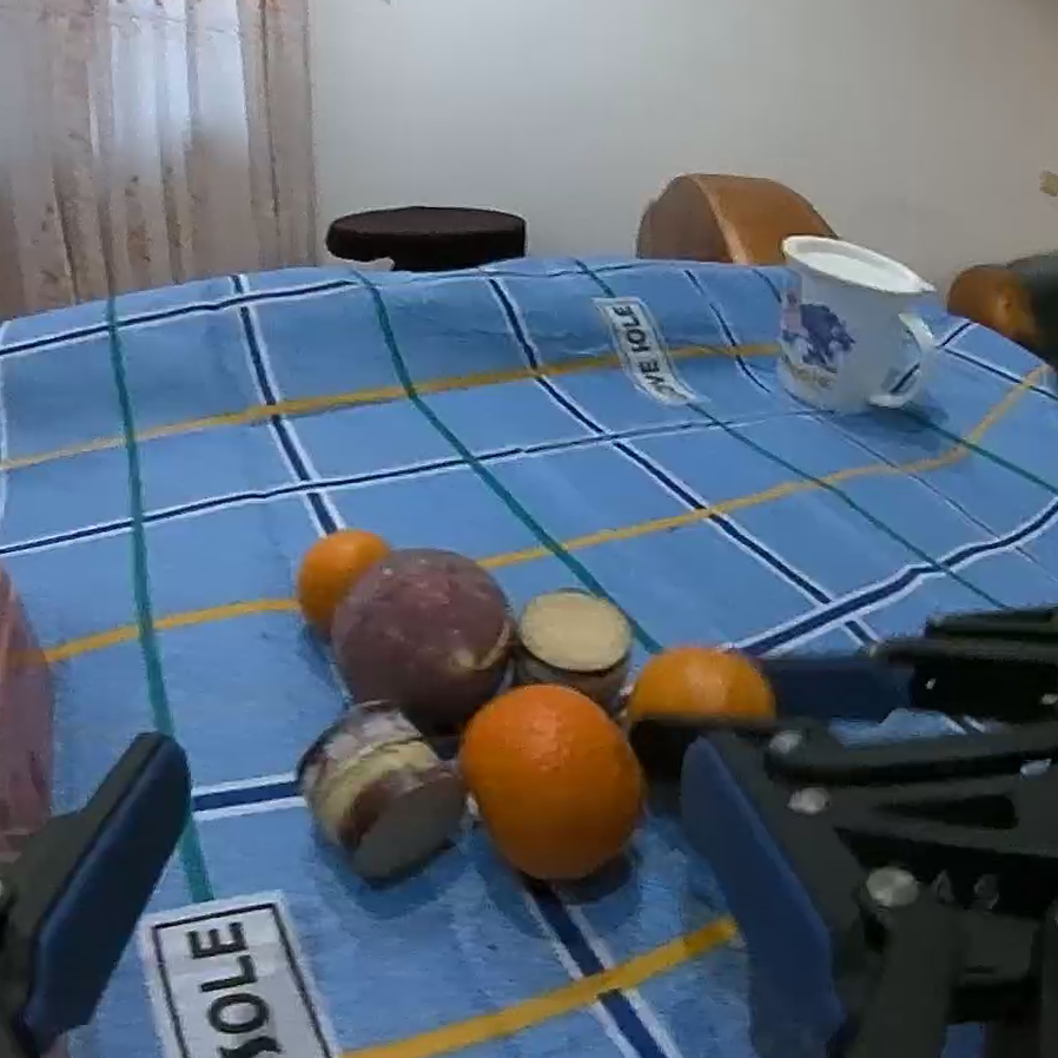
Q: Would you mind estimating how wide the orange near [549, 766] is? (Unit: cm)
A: ~3.7 cm
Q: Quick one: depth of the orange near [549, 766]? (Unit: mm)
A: ~148 mm
